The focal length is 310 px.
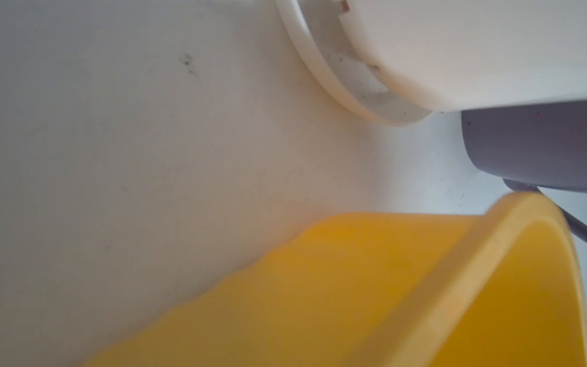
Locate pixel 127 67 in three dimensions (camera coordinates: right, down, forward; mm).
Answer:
(-41, -27, 73)

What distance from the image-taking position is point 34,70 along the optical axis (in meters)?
0.06

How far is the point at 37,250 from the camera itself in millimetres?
67

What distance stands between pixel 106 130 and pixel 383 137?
108 mm

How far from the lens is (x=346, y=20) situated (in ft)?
0.28

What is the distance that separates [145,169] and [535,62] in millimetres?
95

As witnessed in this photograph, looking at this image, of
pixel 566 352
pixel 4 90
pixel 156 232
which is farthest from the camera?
pixel 566 352

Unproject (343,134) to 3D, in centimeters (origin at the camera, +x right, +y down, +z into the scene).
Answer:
(2.0, -1.8, 12.0)

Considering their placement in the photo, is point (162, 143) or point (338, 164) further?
point (338, 164)

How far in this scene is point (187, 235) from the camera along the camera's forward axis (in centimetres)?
8.6

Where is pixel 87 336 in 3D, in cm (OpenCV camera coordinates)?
(-4.7, 3.2, 7.4)

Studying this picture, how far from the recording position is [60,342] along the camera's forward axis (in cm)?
7.0

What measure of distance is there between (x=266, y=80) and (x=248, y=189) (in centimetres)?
3.3

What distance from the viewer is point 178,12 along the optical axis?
0.08 metres

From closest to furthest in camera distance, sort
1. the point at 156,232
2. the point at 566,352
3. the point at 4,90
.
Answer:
the point at 4,90, the point at 156,232, the point at 566,352

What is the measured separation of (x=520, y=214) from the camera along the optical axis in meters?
0.06

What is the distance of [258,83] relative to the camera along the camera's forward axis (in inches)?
3.74

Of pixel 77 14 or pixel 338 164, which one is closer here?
pixel 77 14

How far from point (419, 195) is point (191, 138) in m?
0.12

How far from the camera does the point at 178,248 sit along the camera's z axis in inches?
3.32

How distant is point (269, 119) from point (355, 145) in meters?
0.04

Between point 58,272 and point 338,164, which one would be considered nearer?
point 58,272

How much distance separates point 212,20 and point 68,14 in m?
0.03
